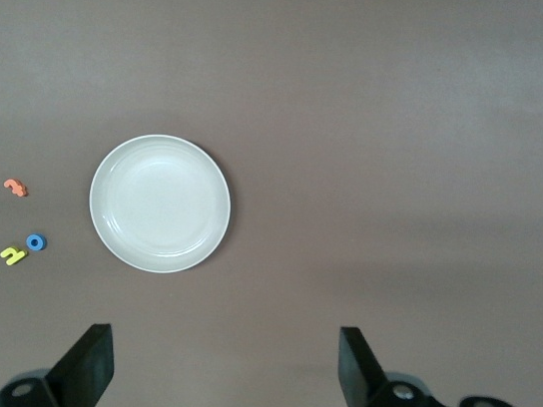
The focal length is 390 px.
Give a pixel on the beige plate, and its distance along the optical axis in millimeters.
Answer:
[161, 203], 557 millimeters

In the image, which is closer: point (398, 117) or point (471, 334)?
point (398, 117)

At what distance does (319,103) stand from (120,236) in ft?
1.137

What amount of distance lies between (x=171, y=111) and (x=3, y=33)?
25.5cm

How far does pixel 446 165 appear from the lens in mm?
556

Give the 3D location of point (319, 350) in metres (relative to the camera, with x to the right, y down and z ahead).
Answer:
(0.075, 0.230, 0.610)

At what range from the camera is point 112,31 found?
20.16 inches

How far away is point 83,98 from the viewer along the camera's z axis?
529 millimetres

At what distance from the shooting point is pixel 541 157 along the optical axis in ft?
1.823

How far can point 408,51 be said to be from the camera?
52.4 centimetres

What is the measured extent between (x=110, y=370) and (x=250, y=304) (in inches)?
17.95

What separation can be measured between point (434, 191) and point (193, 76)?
37.9 centimetres

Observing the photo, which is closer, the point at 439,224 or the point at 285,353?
the point at 439,224

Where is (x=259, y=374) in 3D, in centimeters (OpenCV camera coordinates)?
(-2.0, 27.3, 61.8)

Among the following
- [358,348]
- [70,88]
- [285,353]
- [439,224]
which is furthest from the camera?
[285,353]

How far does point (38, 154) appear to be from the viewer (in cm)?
54.4

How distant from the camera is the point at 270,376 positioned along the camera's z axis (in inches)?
24.38

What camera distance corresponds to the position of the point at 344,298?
59.4 cm
